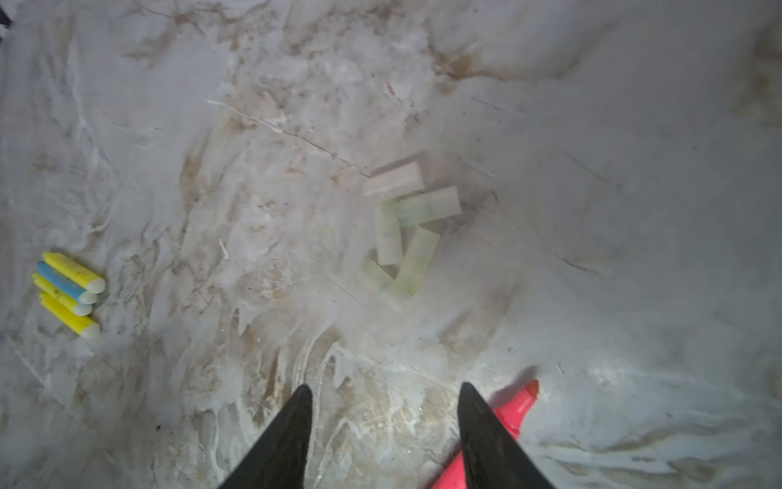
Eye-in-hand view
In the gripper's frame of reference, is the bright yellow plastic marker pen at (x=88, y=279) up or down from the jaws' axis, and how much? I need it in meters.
You'd move 0.075 meters down.

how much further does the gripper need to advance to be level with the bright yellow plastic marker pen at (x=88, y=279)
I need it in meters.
Approximately 0.183 meters.

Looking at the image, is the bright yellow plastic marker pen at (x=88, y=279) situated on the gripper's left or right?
Left, judging by the image.

